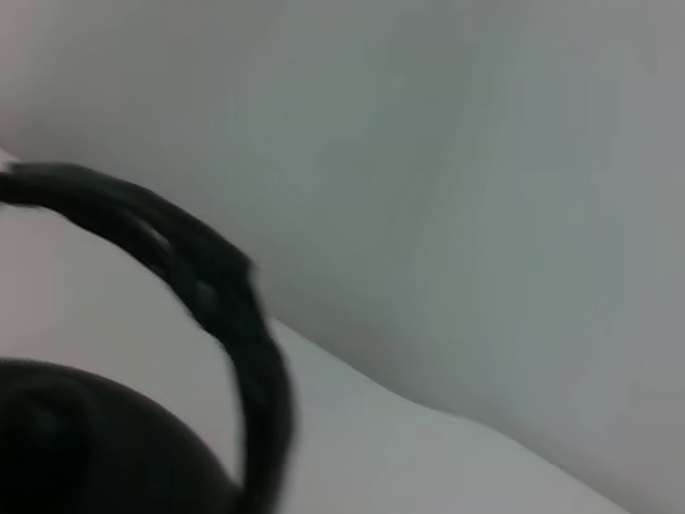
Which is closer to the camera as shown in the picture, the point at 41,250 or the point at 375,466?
the point at 375,466

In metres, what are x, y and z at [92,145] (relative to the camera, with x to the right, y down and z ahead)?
(-0.157, -0.070, 0.586)

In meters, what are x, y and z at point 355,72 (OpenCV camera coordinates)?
(0.007, -0.098, 0.487)

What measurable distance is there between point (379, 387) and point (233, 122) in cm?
17.6

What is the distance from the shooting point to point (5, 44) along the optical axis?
60.9 centimetres

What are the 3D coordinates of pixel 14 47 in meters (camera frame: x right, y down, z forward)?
(-0.211, -0.135, 0.605)

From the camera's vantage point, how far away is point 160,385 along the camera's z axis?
0.413 m

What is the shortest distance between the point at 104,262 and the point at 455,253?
0.610 feet

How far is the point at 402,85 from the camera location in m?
0.475

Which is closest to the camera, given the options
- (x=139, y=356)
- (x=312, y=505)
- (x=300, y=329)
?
(x=312, y=505)

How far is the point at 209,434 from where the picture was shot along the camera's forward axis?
15.44 inches

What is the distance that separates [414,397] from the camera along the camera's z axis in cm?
50.7

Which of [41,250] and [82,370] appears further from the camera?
[41,250]

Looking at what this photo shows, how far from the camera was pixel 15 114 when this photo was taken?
2.009 feet

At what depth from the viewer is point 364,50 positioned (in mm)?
483

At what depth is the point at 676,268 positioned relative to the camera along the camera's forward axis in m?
0.424

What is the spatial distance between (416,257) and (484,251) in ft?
0.128

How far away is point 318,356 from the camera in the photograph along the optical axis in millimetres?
477

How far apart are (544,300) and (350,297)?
11.1 cm

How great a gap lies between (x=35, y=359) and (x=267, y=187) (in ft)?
0.577

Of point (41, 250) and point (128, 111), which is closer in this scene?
point (41, 250)

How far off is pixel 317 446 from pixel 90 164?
273 mm

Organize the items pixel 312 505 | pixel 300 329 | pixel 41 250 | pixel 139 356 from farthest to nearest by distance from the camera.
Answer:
pixel 300 329
pixel 41 250
pixel 139 356
pixel 312 505
